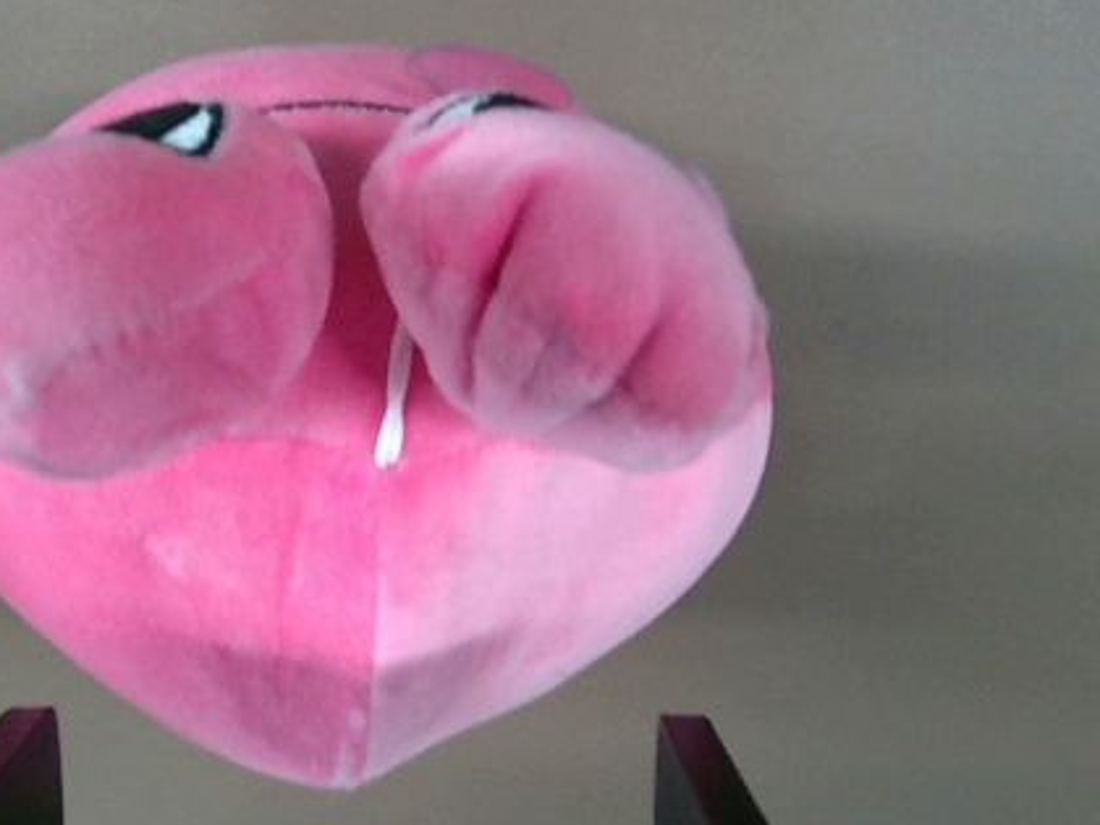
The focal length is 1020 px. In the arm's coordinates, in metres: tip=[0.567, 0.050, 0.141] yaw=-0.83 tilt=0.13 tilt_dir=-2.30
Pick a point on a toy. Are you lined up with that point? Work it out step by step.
Toy: at (354, 449)
Going straight down, the gripper lands at: (371, 706)
Error right in the picture ≈ -0.001 m
Error up in the picture ≈ 0.050 m
Picture right, in the arm's axes = (cos(yaw), sin(yaw)) = (cos(-0.83), sin(-0.83)) = (0.675, -0.738)
Picture up, in the arm's axes = (-sin(yaw), cos(yaw)) = (0.738, 0.675)
Move = error right × picture right + error up × picture up = -0.001 × (0.675, -0.738) + 0.050 × (0.738, 0.675) = (0.036, 0.034) m
New position = tip + move = (0.567, 0.050) + (0.036, 0.034) = (0.603, 0.084) m
Length of the move = √(0.036² + 0.034²) = 0.050 m
Lined up (within 0.02 m)? 0.050 ≥ 0.02, so no
